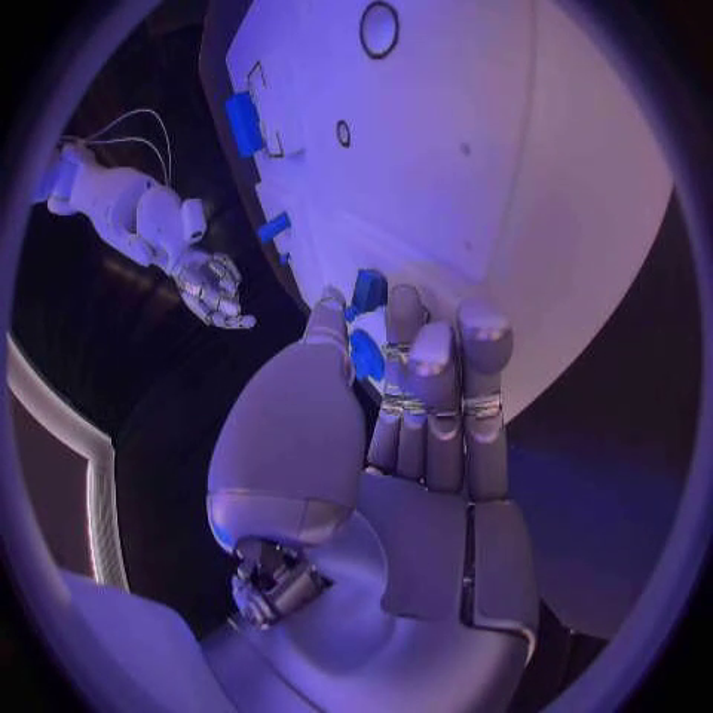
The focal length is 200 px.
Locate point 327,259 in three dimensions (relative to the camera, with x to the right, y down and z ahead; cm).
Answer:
(-3.1, -8.4, 20.2)

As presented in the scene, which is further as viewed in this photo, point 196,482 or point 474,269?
point 196,482

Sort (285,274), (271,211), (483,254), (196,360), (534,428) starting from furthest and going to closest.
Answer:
(196,360) → (285,274) → (271,211) → (534,428) → (483,254)

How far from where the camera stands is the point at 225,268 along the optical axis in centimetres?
25.6

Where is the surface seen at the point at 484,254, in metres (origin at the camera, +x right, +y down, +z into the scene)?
(0.053, -0.035, 0.069)

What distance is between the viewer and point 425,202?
0.077 meters

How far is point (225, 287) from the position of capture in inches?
9.90

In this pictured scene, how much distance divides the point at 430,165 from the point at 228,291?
0.287 metres

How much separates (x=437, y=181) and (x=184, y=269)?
0.346 m

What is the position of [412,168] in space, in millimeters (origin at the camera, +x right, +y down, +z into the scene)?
(24, -67, 72)

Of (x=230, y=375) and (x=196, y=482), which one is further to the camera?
(x=230, y=375)

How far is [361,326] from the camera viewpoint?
22.9 cm

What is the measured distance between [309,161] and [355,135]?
0.228 feet

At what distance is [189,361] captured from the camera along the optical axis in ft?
2.846

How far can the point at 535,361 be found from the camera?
75 millimetres

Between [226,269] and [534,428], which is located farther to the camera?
[226,269]

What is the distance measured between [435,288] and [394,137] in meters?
0.067

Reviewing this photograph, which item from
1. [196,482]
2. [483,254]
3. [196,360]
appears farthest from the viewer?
[196,360]

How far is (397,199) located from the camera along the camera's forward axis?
0.088 meters

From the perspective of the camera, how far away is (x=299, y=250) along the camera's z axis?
0.771 ft

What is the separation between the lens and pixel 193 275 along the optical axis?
0.231 metres

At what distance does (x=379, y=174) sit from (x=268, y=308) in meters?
1.100
